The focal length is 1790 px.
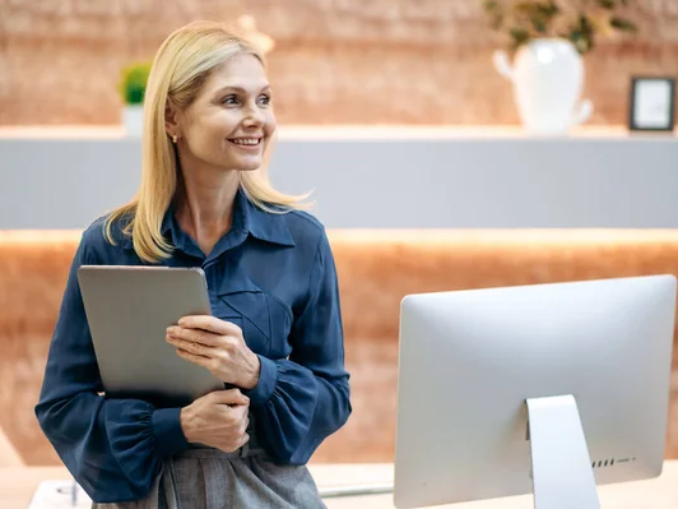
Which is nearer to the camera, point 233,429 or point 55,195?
point 233,429

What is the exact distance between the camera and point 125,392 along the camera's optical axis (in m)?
2.74

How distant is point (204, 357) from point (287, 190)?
90.0 inches

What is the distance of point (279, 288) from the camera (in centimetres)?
291

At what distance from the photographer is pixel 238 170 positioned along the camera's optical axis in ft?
9.59

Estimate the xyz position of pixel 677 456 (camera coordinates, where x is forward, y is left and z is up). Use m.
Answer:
(5.81, -1.10, -0.65)

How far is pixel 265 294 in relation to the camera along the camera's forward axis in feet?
9.48

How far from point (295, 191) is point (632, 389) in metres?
2.11

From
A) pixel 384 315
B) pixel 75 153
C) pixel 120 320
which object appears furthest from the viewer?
pixel 384 315

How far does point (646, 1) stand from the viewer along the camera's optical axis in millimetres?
5321

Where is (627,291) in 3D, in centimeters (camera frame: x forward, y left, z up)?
(279, -45, -6)

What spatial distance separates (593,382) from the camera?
278cm

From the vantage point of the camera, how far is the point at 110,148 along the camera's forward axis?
474 centimetres

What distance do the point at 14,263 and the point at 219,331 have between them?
9.94ft

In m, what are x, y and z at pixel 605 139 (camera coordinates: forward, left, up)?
(4.85, -0.72, 0.31)

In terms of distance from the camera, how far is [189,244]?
2883 millimetres

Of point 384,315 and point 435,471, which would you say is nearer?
point 435,471

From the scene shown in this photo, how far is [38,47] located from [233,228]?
8.10 ft

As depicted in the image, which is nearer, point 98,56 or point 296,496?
point 296,496

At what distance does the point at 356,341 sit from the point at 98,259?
111 inches

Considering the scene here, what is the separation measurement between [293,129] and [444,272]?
0.69 metres

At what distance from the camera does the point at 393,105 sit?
5.34 meters

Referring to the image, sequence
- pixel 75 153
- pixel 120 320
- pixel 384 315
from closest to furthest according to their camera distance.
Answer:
pixel 120 320
pixel 75 153
pixel 384 315
